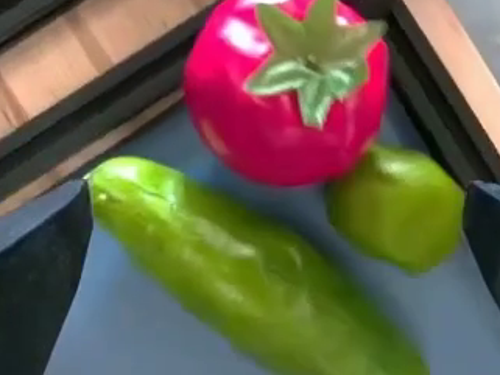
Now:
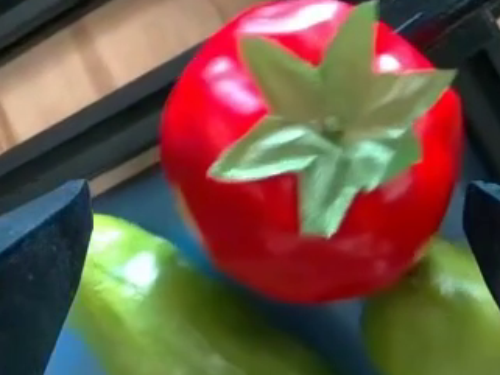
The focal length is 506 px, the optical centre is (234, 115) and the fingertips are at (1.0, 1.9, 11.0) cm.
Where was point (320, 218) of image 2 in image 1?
[313, 116]
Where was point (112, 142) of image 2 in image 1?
[115, 107]
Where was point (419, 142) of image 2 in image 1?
[367, 68]
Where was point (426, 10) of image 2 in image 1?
out of view
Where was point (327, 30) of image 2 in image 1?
out of view
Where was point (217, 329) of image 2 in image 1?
[232, 222]
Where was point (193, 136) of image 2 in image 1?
[216, 74]
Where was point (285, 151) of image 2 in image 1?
[285, 77]
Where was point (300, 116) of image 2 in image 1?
[292, 54]
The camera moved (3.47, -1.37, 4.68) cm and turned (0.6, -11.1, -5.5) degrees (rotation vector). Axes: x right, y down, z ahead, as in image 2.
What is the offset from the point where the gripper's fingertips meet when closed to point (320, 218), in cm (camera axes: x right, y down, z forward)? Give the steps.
Same point in image 1: (313, 116)
Lens distortion: small
Corrected for the turn = (313, 116) rotated by (-0.6, 11.1, 5.5) degrees = (417, 134)
Parallax in x = 417 - 320 = 97 px
Pixels from centre = 417 - 234 = 183 px
Depth = (focal length * move right - pixels from centre * move ahead) / parallax = (506 * 3.47 - 183 * 4.68) / 97 = (1755.82 - 856.44) / 97 = 899.38 / 97 = 9.3 cm
Right of the camera = (x - centre x) * depth / focal length = (320 - 234) * 9.3 / 506 = 1.6 cm
Down from the camera = (y - centre y) * depth / focal length = (218 - 115) * 9.3 / 506 = 1.9 cm
Offset = (right, down, depth) - fingertips = (1.6, 1.9, 9.3) - (1.0, 1.9, 11.0) = (0.6, 0.0, -1.7) cm
Between the fingers? yes
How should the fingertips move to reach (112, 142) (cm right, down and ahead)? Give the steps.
Same point in image 1: (115, 107)
Lens distortion: small
Corrected for the turn = (115, 107) rotated by (-0.6, 11.1, 5.5) degrees = (216, 106)
Parallax in x = 216 - 112 = 104 px
Pixels from centre = 216 - 234 = -18 px
Depth = (focal length * move right - pixels from centre * move ahead) / parallax = (506 * 3.47 - (-18) * 4.68) / 104 = (1755.82 - (-84.24)) / 104 = 1840.06 / 104 = 17.7 cm
Right of the camera = (x - centre x) * depth / focal length = (112 - 234) * 17.7 / 506 = -4.3 cm
Down from the camera = (y - centre y) * depth / focal length = (142 - 115) * 17.7 / 506 = 0.9 cm
Offset = (right, down, depth) - fingertips = (-4.3, 0.9, 17.7) - (1.0, 1.9, 11.0) = (-5.3, -1.0, 6.7) cm
Between the fingers? no
